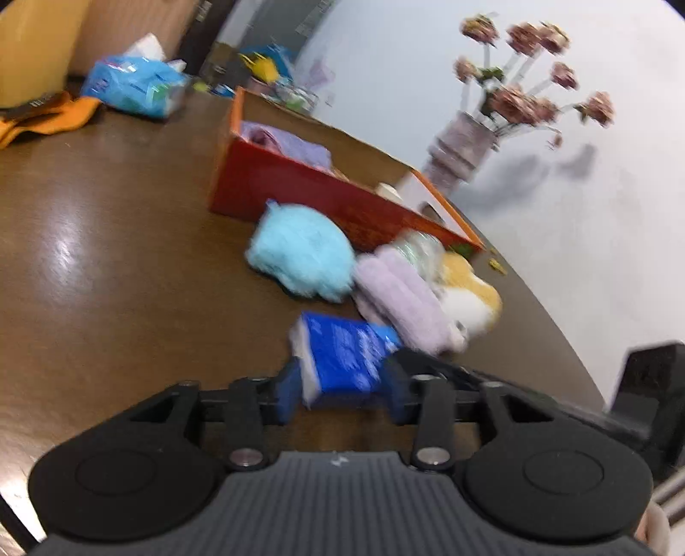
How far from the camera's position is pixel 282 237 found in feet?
0.72

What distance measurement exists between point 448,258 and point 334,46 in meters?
2.27

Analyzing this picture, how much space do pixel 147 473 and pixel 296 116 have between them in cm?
45.1

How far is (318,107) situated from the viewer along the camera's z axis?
181.9cm

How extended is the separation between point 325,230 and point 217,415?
0.18 m

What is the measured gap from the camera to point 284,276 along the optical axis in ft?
0.71

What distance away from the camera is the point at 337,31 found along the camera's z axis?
185.1 cm

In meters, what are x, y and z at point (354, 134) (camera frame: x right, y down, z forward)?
(0.065, -0.750, 1.465)

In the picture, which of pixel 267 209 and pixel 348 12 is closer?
pixel 267 209

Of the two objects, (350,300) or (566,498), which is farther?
(350,300)

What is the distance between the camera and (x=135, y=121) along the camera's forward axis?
0.943 ft

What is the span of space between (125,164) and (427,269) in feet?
0.97

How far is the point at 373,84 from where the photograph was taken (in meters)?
1.40

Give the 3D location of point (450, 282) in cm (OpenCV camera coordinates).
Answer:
(11.0, -0.4, 30.9)

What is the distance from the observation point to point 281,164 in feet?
0.76

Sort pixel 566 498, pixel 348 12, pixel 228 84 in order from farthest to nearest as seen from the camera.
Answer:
1. pixel 228 84
2. pixel 348 12
3. pixel 566 498

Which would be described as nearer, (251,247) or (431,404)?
(431,404)

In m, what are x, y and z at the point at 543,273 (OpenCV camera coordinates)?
(0.510, -0.031, 0.694)

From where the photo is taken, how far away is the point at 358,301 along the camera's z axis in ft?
0.82

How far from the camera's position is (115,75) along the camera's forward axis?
0.820ft

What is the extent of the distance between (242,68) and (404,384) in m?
3.07

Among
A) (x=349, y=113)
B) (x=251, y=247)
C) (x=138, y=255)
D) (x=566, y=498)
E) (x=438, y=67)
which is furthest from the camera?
(x=349, y=113)

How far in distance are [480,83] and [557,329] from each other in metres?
0.58
